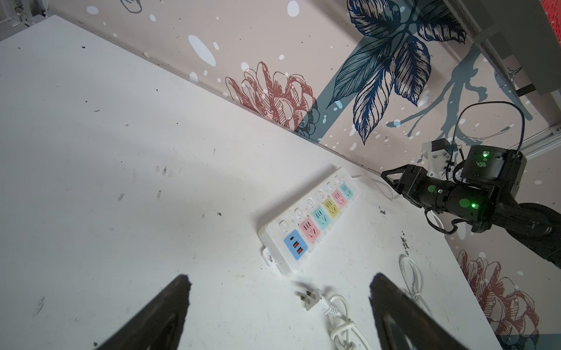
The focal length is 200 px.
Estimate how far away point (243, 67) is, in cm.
44.3
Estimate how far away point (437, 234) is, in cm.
66.9
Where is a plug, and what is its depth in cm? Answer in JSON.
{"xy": [314, 299], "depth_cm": 27.8}
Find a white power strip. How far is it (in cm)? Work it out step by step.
Pixel: (291, 236)
Endpoints: (295, 202), (323, 238)
Apparent size = √((323 − 295)² + (238 − 202)²) = 46 px
True size ≈ 7.5 cm
Depth = focal length × true size ÷ apparent size = 200 × 7.5 ÷ 46 = 32.6 cm
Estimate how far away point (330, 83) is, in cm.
48.0
